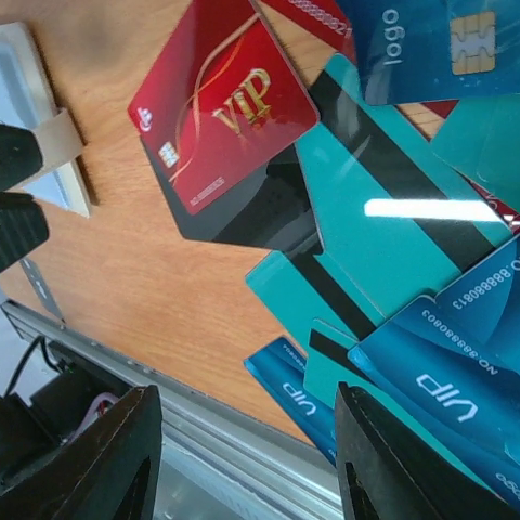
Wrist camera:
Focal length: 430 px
**Question:** Estimate the distance between the fingertips and the red VIP credit card at (220, 103). Roughly is fine.
**Answer:** Distance is 0.10 m.

